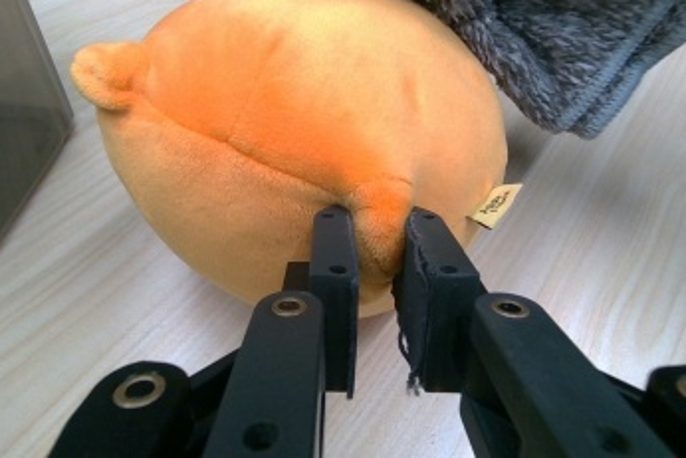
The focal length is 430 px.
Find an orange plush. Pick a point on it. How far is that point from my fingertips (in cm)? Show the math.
Where the fingertips would meet: at (373, 248), depth ≈ 11.4 cm
Orange plush: at (300, 98), depth ≈ 11.9 cm
Ahead = object depth − fingertip depth = 11.9 − 11.4 = 0.5 cm
Right of the fingertips ≈ -2.0 cm
Down from the fingertips ≈ -4.1 cm
Total distance = √(ahead² + right² + down²) = √(0.5² + (-2.0)² + (-4.1)²) = 4.6 cm
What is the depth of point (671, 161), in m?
0.247
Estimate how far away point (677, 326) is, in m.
0.185
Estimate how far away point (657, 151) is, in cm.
25.1
